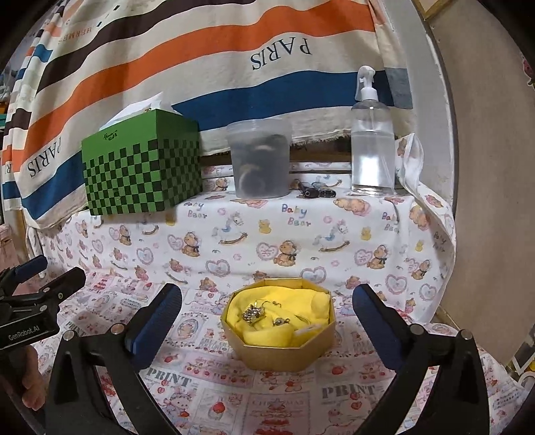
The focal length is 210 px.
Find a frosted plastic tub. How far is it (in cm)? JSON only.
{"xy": [259, 159], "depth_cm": 25.7}
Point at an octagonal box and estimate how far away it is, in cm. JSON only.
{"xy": [279, 338], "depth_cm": 16.6}
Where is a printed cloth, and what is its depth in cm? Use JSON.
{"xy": [207, 395], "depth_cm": 13.5}
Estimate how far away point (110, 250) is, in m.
0.302
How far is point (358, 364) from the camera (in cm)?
16.0
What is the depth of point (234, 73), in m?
0.283
